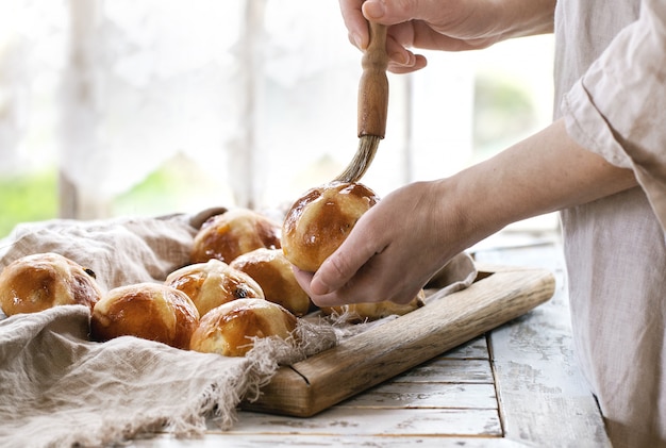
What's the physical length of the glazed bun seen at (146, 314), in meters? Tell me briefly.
Somewhere around 0.081 m.
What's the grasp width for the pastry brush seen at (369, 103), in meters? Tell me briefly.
Close to 0.022 m.
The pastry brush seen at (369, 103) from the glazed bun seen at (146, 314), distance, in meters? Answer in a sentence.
My estimate is 0.237 m.
